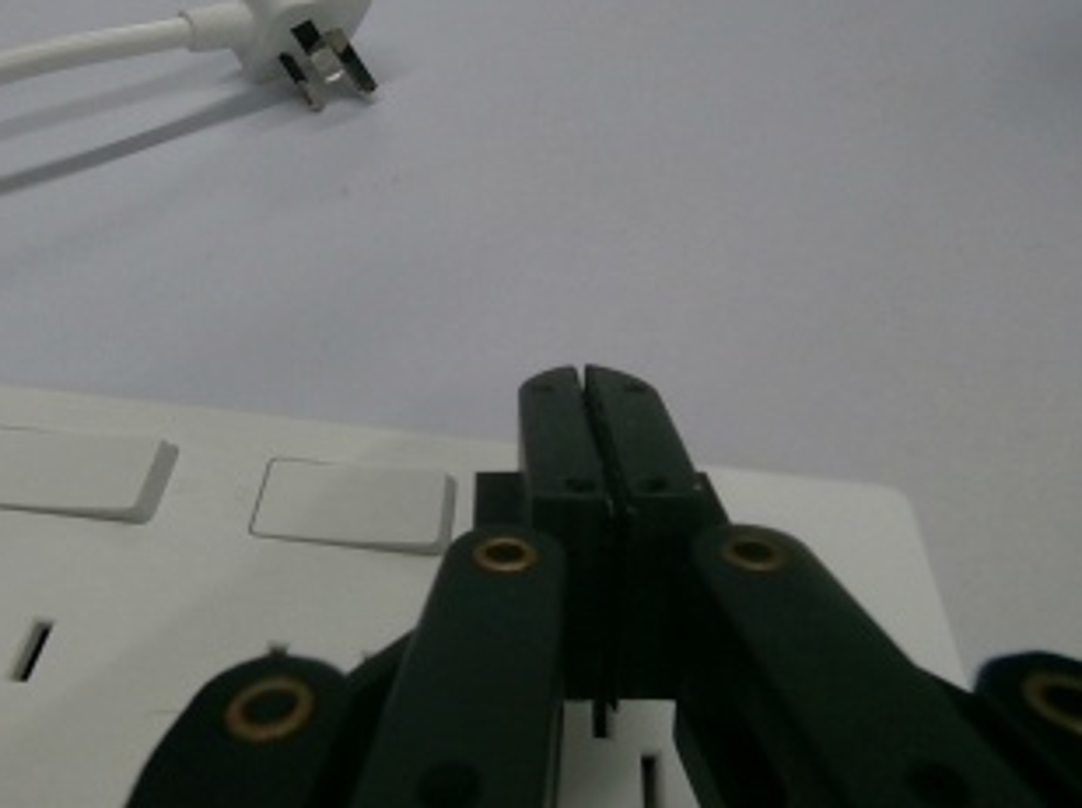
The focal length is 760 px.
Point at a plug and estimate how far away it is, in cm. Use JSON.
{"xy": [306, 5], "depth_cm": 20.2}
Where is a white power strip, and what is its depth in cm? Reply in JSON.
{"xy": [40, 550], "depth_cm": 10.6}
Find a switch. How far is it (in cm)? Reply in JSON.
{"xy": [64, 473], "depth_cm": 11.3}
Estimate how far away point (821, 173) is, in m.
0.231
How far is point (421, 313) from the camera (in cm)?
17.7
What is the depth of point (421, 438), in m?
0.126
